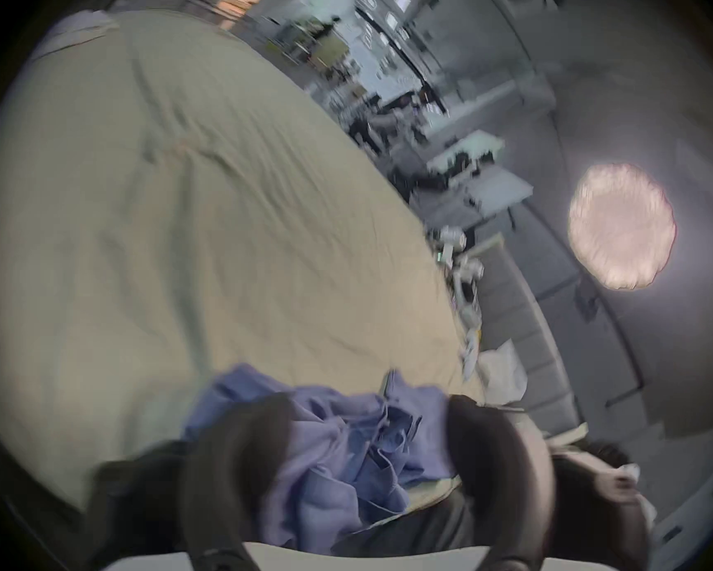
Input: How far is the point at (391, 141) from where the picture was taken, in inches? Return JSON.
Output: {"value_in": 144.6}
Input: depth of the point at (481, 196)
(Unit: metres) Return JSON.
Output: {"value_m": 2.892}
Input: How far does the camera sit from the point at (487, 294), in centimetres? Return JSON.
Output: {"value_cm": 114.1}
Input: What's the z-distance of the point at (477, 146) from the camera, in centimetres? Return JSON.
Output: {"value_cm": 324.2}
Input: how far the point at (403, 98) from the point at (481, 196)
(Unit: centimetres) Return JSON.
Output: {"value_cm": 230.5}
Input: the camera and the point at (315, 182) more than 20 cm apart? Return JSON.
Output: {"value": true}
